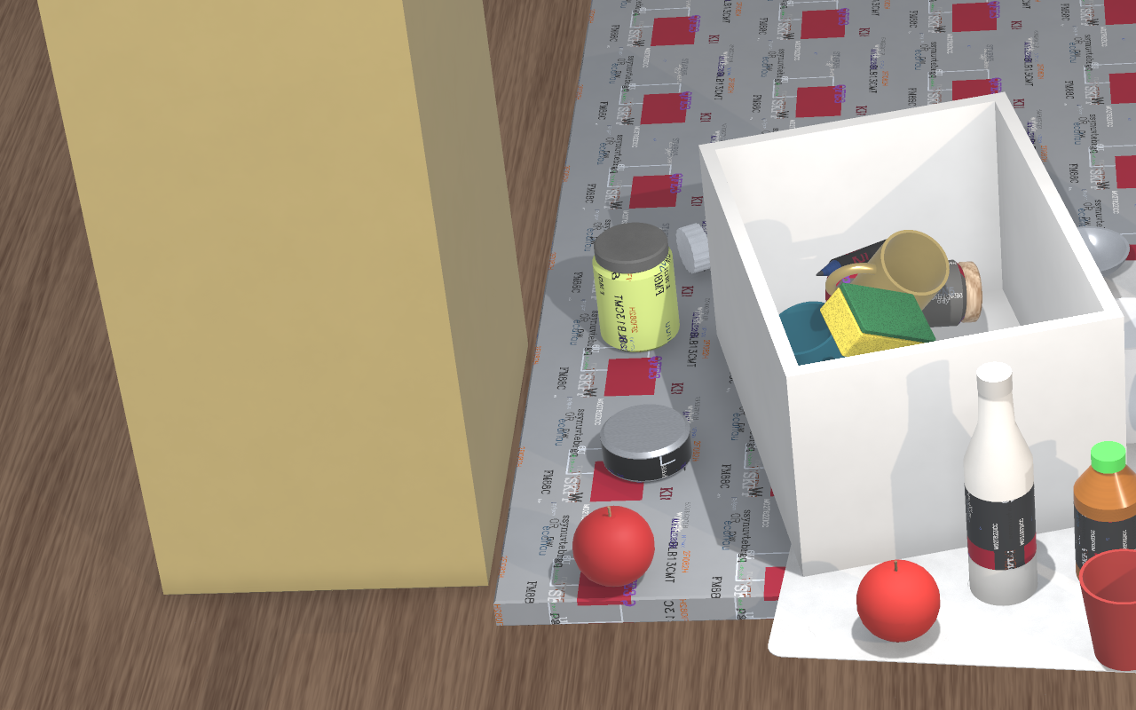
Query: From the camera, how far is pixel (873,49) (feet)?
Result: 13.1 feet
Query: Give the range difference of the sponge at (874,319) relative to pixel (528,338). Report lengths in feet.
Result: -6.1 feet
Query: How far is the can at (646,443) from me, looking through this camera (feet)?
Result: 11.1 feet
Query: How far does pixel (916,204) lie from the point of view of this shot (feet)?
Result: 11.5 feet
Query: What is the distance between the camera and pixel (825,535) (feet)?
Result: 10.6 feet
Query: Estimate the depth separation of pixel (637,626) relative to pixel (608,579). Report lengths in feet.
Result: 4.2 feet
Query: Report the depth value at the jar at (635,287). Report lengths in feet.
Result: 11.5 feet
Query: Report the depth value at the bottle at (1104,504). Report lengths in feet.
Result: 10.3 feet
